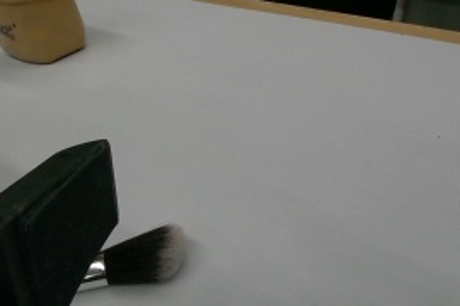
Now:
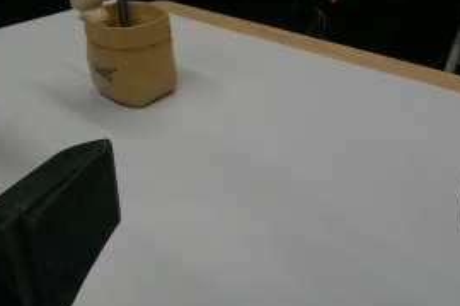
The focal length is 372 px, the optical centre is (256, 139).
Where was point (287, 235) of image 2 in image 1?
[174, 151]
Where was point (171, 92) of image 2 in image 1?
[80, 49]
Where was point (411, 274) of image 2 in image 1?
[283, 169]
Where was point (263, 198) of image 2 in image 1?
[157, 124]
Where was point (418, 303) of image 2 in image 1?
[285, 189]
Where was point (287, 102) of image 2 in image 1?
[194, 48]
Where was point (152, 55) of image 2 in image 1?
[51, 8]
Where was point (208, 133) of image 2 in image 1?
[113, 79]
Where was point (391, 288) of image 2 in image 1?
[263, 180]
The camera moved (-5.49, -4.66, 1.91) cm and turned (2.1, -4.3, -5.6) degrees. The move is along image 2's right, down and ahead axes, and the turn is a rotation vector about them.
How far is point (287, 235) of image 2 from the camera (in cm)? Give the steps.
Match in image 1: (174, 151)
Lens distortion: small
Corrected for the turn = (174, 151) rotated by (-2.1, 4.3, 5.6) degrees = (201, 158)
Parallax in x = 201 - 287 = -86 px
Pixels from centre = 201 - 256 = -55 px
Depth = (focal length * move right - pixels from centre * move ahead) / parallax = (372 * (-5.49) - (-55) * 1.91) / (-86) = (-2042.28 - (-105.05)) / (-86) = -1937.23 / (-86) = 22.5 cm
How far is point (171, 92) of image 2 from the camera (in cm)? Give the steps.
Match in image 1: (80, 49)
Lens distortion: small
Corrected for the turn = (80, 49) rotated by (-2.1, 4.3, 5.6) degrees = (123, 51)
Parallax in x = 123 - 171 = -48 px
Pixels from centre = 123 - 256 = -133 px
Depth = (focal length * move right - pixels from centre * move ahead) / parallax = (372 * (-5.49) - (-133) * 1.91) / (-48) = (-2042.28 - (-254.03)) / (-48) = -1788.25 / (-48) = 37.3 cm
